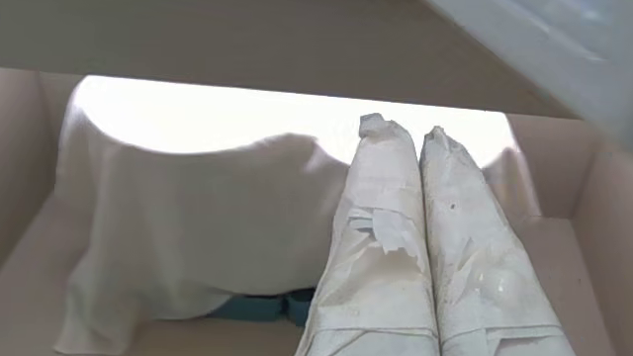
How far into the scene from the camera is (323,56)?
487mm

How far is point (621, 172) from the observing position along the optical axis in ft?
2.700

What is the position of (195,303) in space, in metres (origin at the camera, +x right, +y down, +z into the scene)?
(-0.149, 0.155, 0.789)

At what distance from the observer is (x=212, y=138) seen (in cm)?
70.7

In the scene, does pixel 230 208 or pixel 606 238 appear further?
pixel 606 238

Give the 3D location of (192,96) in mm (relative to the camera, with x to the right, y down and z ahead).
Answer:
(-143, -93, 748)

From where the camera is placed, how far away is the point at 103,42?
1.631 feet

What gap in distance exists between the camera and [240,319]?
2.672 ft

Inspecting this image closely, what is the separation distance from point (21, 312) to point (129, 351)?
0.154 metres

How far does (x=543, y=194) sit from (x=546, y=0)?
31.20 inches

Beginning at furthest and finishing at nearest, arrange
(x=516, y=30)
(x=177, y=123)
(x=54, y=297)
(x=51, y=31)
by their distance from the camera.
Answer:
(x=54, y=297) → (x=177, y=123) → (x=51, y=31) → (x=516, y=30)

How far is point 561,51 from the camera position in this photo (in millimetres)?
251

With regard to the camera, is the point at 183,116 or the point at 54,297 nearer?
the point at 183,116

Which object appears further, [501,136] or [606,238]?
[606,238]

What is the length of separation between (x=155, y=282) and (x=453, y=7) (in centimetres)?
56.7

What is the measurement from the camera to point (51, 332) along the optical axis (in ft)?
2.612

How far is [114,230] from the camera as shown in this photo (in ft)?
2.425

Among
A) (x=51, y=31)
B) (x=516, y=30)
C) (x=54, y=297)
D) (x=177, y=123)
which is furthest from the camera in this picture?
(x=54, y=297)

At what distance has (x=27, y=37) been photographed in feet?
1.640

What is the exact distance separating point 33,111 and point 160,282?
34.0cm

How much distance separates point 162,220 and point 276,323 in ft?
0.664

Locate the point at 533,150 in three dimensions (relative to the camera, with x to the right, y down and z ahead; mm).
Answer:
(331, -41, 952)

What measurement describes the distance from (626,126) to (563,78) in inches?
1.47
